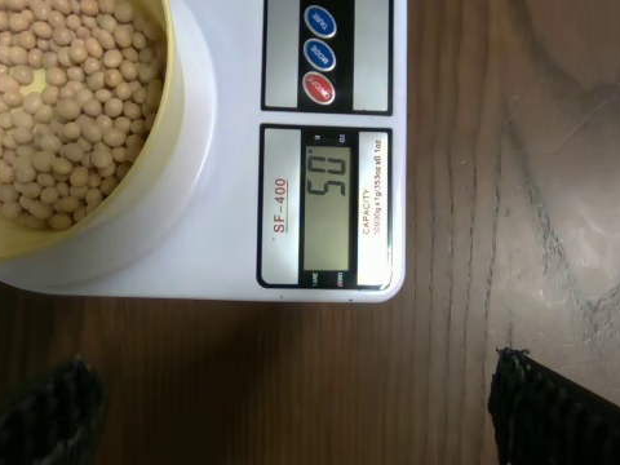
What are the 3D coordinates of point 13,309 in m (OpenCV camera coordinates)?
(-0.142, 0.037, 0.195)

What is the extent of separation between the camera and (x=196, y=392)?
0.623ft

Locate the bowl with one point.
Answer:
(163, 144)

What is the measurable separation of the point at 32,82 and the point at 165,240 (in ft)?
0.26

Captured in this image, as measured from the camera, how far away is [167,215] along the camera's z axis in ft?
0.53

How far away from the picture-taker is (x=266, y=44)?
179 millimetres

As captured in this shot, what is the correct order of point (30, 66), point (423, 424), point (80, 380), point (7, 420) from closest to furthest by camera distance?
point (7, 420), point (80, 380), point (30, 66), point (423, 424)

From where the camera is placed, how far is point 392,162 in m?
0.18

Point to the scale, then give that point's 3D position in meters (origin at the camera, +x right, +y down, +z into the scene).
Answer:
(218,194), at (-0.038, -0.016, 0.173)

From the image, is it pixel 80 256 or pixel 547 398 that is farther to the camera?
pixel 80 256

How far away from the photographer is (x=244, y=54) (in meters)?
0.18

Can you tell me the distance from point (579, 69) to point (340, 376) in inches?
6.97

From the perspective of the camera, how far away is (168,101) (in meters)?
0.12

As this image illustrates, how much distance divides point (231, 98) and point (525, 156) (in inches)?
5.24

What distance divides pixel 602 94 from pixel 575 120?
1.7 cm

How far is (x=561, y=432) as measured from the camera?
77 mm

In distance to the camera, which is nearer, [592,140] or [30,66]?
[30,66]

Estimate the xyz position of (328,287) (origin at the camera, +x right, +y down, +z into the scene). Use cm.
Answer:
(0.8, 2.3, 17.4)

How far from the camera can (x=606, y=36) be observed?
194 millimetres
